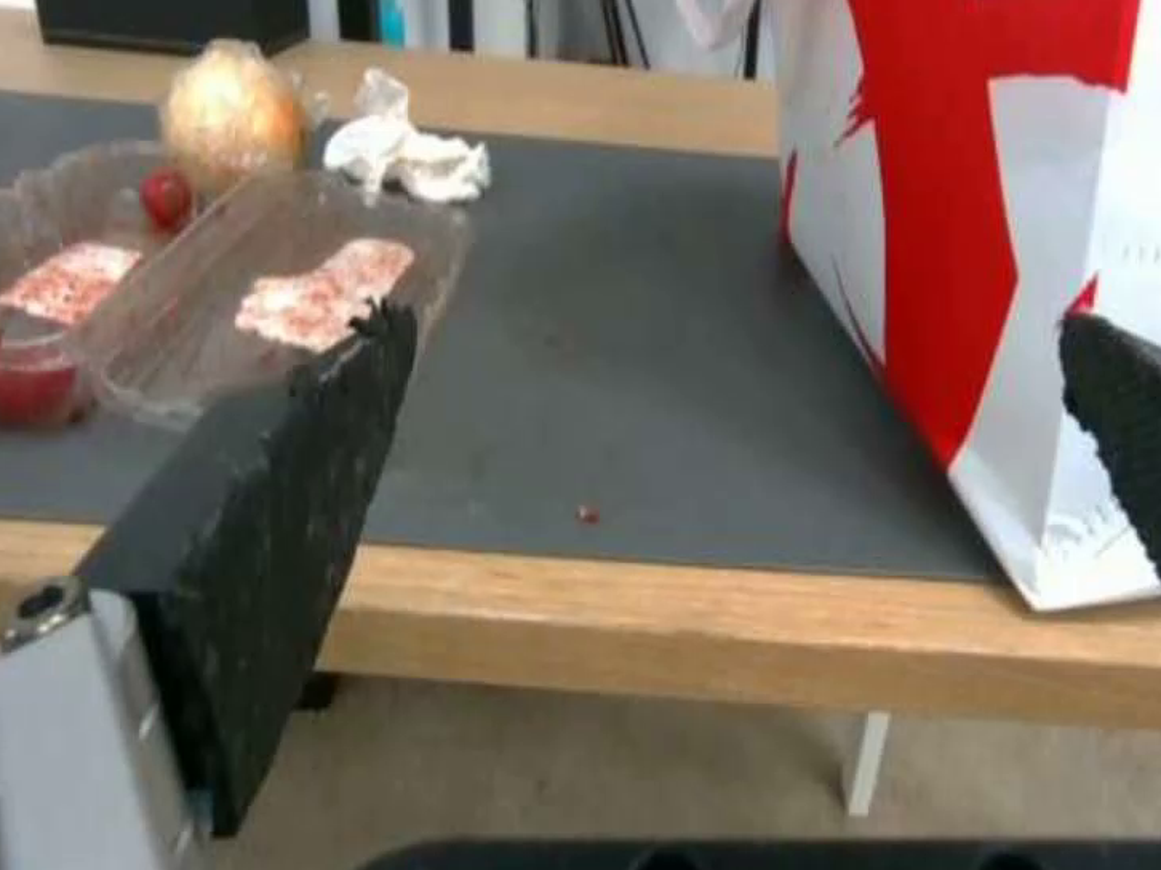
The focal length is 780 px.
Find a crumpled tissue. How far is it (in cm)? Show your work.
Location: (405, 155)
Edge pixels: (352, 118), (482, 193)
Apparent size = √((482 − 352)² + (193 − 118)²) = 150 px
Real size ≈ 9.5 cm
Depth = focal length × real size ÷ apparent size = 780 × 9.5 ÷ 150 = 49.4 cm
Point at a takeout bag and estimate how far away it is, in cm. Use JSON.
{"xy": [1029, 79], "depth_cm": 24.2}
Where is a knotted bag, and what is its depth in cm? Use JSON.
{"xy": [229, 117], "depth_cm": 48.7}
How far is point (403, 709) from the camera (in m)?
1.14
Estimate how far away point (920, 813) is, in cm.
111.6
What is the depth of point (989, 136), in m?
0.26
